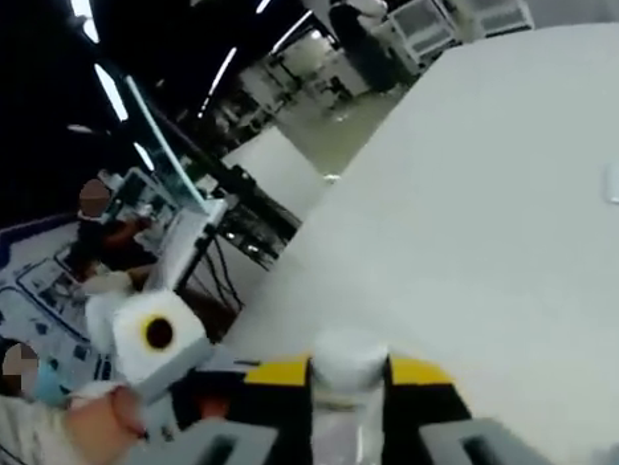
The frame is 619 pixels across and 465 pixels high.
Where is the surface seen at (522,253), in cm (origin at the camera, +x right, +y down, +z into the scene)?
(18.1, 1.8, 18.6)

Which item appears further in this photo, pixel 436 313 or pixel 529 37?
pixel 529 37

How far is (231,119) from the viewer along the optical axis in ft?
16.571

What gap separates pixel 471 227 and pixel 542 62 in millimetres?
405

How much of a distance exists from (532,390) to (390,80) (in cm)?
356.7

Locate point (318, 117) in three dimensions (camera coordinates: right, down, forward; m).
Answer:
(0.121, -1.990, 4.515)

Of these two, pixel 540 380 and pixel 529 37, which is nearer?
pixel 540 380

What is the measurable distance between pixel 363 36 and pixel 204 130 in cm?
357.0

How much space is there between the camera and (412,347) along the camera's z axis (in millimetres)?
215

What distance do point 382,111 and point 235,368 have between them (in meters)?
3.086

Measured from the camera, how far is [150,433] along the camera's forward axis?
0.408 ft

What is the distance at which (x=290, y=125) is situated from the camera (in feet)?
16.236

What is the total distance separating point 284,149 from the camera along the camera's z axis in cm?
183.2

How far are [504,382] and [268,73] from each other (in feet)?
18.805

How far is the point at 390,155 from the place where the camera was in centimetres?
45.2

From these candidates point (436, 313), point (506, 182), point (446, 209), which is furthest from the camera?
point (446, 209)

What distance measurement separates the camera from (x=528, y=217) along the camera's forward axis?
0.656 ft

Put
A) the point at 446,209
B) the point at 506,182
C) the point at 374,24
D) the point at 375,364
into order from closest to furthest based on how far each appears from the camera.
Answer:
1. the point at 375,364
2. the point at 506,182
3. the point at 446,209
4. the point at 374,24

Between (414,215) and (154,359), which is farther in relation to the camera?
(414,215)

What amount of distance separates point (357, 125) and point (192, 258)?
3038 mm

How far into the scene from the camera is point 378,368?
0.330 feet

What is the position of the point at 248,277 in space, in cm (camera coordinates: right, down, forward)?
(-40.2, 29.1, 177.3)

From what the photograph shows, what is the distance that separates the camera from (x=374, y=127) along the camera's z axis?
103.04 inches
